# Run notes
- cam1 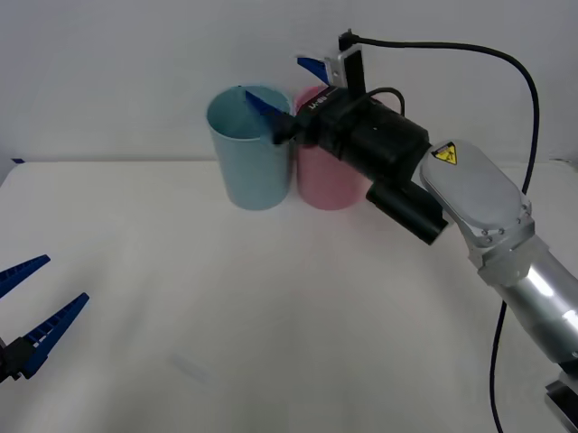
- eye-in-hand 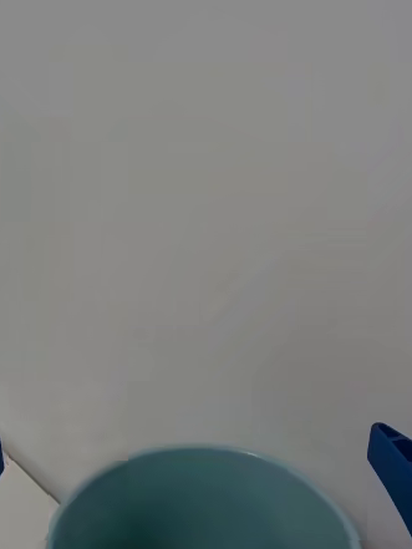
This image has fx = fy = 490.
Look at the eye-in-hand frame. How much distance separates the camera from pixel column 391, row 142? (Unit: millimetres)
Its depth is about 246 mm.

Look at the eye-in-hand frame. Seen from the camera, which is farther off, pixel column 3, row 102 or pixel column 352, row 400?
My answer is pixel column 3, row 102.

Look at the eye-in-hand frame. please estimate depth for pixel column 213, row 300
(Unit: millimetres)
I'd say 346 mm.

